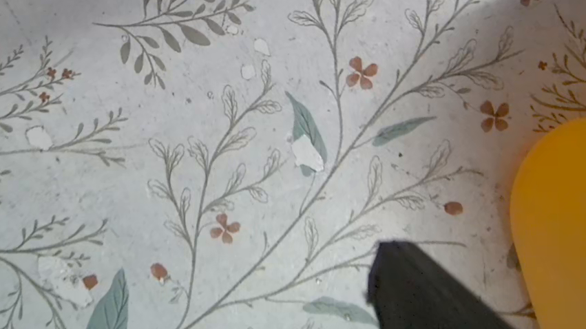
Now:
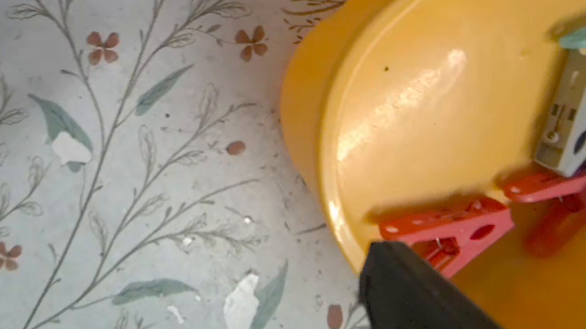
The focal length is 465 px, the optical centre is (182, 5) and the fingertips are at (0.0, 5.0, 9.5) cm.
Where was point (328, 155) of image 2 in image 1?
out of view
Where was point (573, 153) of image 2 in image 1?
out of view
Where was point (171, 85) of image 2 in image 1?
[411, 128]
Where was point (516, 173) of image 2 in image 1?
out of view
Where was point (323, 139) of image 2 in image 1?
out of view
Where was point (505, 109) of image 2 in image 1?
out of view
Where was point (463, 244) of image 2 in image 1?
out of view
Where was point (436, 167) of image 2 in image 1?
out of view
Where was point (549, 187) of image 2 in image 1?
out of view
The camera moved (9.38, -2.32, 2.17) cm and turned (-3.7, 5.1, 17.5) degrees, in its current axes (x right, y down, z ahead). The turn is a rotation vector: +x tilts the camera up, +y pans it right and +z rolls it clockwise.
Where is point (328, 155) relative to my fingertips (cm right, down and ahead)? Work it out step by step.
In image 1: out of view, so can't triangulate
Depth by eye ≈ 13.0 cm
Right of the camera ≈ 4.1 cm
Down from the camera ≈ 3.9 cm
Offset = (right, down, depth) − fingertips = (4.1, 3.9, 13.0) − (0.0, 5.0, 9.5) = (4.1, -1.1, 3.5) cm
Between the fingers? no
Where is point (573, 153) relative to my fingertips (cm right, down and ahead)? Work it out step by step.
In image 1: out of view, so can't triangulate
Depth by eye ≈ 19.5 cm
Right of the camera ≈ 16.5 cm
Down from the camera ≈ 5.8 cm
Offset = (right, down, depth) − fingertips = (16.5, 5.8, 19.5) − (0.0, 5.0, 9.5) = (16.5, 0.8, 10.0) cm
Between the fingers? no
